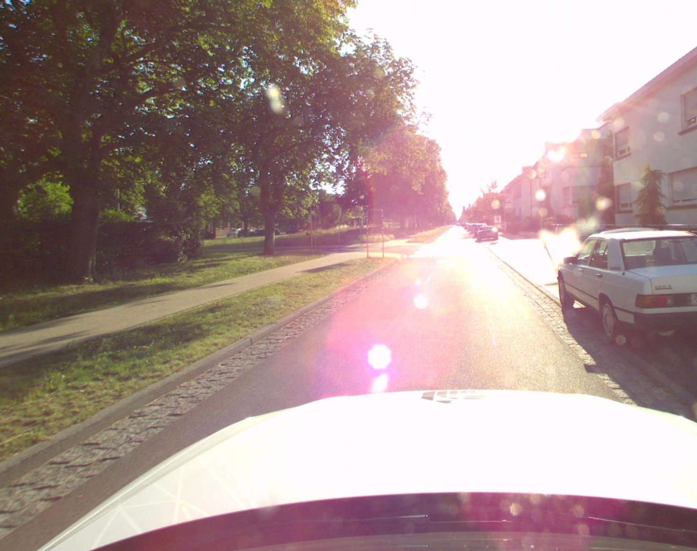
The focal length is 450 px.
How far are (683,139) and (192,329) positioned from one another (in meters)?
18.7

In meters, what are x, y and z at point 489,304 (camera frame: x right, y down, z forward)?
(2.67, 0.56, 8.24)

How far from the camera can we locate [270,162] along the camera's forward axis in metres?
21.2

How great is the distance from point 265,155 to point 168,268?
644 centimetres

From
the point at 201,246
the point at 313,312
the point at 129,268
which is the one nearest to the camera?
the point at 313,312

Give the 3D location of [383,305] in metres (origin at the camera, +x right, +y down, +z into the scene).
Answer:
(0.73, 0.57, 8.91)

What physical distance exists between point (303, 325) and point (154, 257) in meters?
11.8

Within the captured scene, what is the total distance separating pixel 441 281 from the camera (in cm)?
1211

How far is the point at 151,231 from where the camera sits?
61.0ft

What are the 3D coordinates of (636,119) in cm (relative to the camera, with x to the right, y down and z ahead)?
(1468, -779, 1987)

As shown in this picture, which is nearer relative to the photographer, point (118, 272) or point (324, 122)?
point (118, 272)

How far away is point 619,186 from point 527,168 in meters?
43.6

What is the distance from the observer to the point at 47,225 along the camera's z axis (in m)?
12.8

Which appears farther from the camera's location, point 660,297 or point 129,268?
point 129,268

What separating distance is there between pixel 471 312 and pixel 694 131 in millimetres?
14538

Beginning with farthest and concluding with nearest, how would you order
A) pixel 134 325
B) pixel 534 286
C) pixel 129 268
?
pixel 129 268
pixel 534 286
pixel 134 325

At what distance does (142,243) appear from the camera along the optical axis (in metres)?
17.9

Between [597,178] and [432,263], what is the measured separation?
950 inches

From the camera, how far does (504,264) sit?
16.5 m

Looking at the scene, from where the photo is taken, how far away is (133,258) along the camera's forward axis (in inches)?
635

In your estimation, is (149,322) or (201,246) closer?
(149,322)

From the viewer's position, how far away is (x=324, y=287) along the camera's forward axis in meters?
11.7

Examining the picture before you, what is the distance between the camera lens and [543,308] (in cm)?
760
